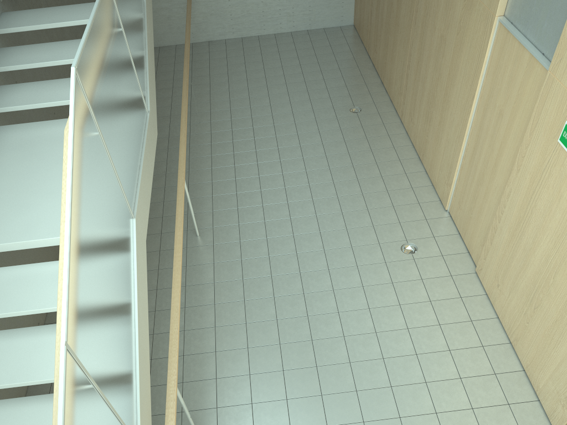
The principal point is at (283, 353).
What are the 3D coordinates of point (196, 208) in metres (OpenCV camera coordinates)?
(-1.13, -1.88, 6.09)

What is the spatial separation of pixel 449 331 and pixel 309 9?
772 centimetres

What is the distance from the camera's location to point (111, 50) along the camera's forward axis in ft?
11.0

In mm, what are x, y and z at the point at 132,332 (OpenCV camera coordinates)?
(-978, -132, 3049)

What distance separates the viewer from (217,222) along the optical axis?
590 cm

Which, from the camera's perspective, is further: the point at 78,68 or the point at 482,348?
the point at 482,348

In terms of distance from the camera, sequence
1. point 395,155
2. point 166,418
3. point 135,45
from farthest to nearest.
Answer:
1. point 395,155
2. point 135,45
3. point 166,418

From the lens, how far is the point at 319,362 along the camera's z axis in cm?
454

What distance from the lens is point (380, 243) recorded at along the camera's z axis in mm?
5481

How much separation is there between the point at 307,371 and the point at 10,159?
3224 millimetres

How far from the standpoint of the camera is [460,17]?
15.6 ft

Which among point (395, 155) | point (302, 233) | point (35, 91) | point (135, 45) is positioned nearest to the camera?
point (135, 45)

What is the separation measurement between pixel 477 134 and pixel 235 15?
6.56 m

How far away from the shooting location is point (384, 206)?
19.3 feet

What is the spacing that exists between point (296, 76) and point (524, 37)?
510 centimetres

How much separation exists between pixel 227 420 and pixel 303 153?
4303 millimetres

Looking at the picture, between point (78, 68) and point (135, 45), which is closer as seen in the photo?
point (78, 68)

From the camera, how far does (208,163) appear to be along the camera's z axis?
668 centimetres

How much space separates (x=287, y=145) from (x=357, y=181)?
133 cm

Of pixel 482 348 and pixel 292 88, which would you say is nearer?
pixel 482 348

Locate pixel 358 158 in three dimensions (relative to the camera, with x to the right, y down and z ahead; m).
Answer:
(1.04, -2.70, 6.52)

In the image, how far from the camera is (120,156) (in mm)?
3266

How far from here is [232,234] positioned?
226 inches
